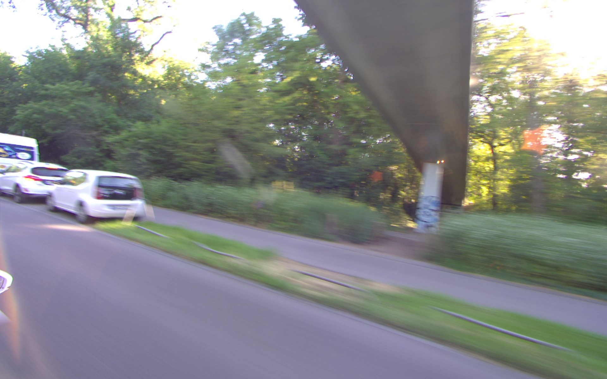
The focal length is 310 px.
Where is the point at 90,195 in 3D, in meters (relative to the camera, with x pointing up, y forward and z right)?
(0.06, 8.67, -5.95)

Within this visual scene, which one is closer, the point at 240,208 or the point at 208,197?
the point at 240,208

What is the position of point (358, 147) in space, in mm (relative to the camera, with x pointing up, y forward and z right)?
(3420, 21852, 3753)

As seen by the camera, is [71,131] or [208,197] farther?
[71,131]

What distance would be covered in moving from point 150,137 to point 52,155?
1636cm

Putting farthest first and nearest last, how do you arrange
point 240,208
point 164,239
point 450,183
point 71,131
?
point 450,183 → point 71,131 → point 240,208 → point 164,239

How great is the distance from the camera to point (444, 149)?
17989 millimetres

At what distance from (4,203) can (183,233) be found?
7762 millimetres

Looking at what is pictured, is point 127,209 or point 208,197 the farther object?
point 208,197

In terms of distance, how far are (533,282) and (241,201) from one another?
906 cm

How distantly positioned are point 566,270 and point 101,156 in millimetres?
21576

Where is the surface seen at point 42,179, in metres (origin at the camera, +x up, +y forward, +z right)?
(0.65, 11.28, -9.47)

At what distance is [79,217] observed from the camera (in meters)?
8.78

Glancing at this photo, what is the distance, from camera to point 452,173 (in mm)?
24929

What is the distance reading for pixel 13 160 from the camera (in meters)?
14.5

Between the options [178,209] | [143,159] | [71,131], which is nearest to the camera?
[178,209]

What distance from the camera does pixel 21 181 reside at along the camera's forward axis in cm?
1104

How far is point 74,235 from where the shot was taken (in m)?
7.15

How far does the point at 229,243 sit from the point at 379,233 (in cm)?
625

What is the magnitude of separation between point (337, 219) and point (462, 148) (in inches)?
471

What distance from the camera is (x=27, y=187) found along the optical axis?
1100cm

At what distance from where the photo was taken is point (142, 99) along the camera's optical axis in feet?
72.8

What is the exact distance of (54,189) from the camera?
995 cm
